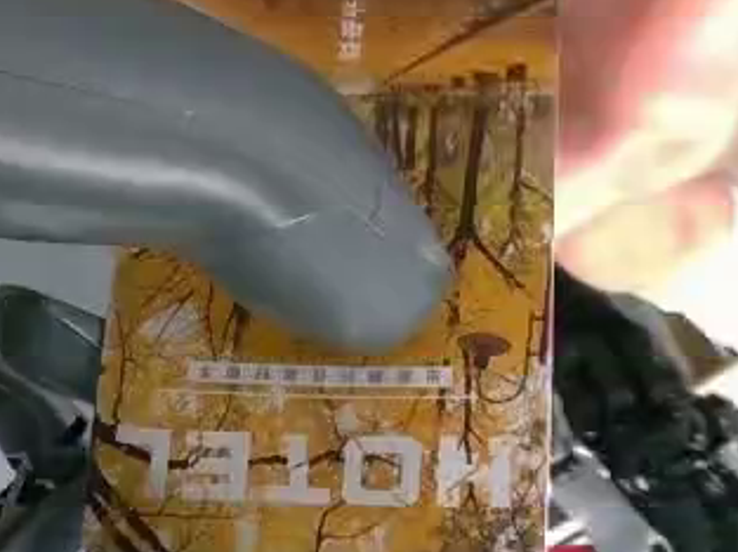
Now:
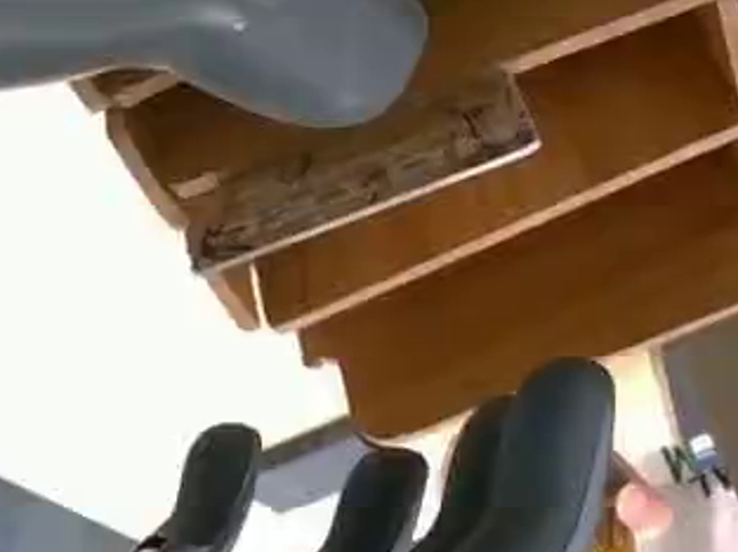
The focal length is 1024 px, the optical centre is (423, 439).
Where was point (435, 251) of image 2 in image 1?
out of view
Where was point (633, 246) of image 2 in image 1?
out of view
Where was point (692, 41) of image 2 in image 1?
out of view
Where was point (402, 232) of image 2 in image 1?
out of view
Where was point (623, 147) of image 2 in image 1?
out of view
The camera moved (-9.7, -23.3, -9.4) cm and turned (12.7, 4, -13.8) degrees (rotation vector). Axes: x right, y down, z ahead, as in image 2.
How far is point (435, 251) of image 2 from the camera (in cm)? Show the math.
In image 1: out of view, so can't triangulate
Depth by eye ~ 19.9 cm
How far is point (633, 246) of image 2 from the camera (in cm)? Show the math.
In image 1: out of view, so can't triangulate
Depth by eye ~ 21.6 cm
